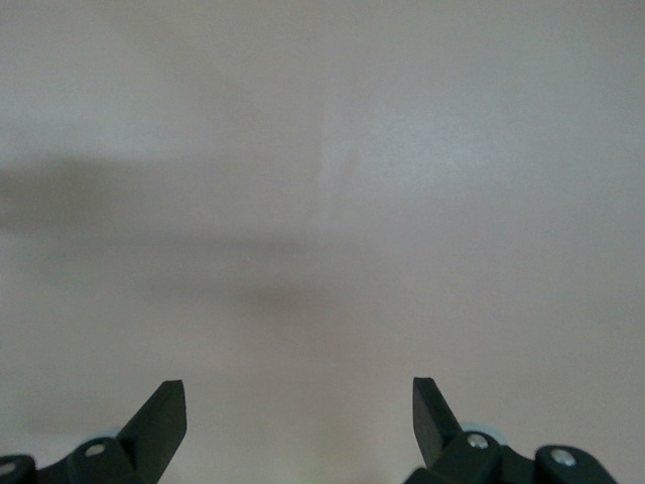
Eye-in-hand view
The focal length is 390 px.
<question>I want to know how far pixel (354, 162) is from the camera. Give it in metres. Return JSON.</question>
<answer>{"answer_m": 0.609}</answer>
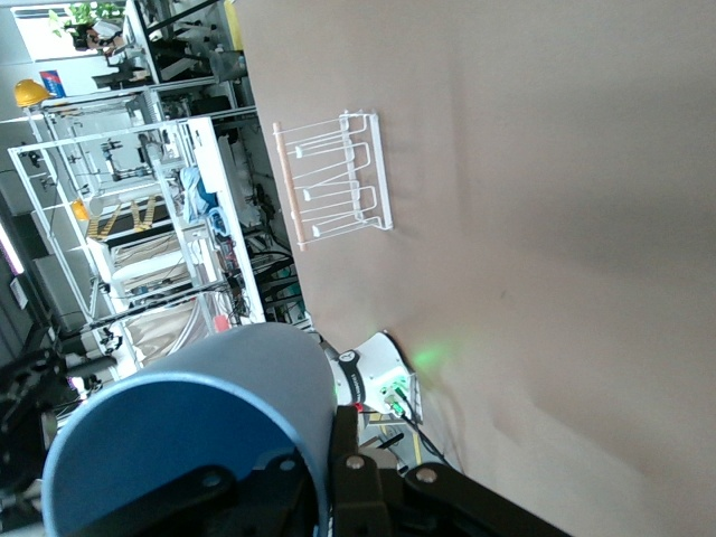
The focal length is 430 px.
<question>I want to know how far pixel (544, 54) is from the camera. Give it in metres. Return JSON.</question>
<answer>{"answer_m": 0.480}</answer>
